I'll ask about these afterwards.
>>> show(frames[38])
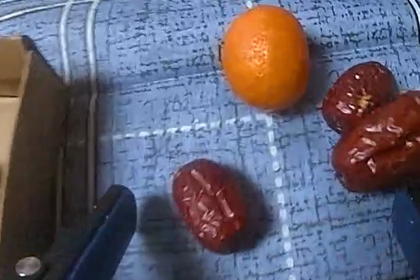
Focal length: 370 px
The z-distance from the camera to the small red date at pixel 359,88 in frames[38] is 119 mm.
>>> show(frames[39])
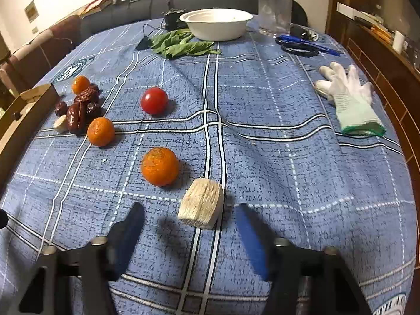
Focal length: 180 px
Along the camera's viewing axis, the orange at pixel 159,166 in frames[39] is 130 mm out.
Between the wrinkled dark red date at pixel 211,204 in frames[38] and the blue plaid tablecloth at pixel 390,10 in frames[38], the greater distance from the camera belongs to the blue plaid tablecloth.
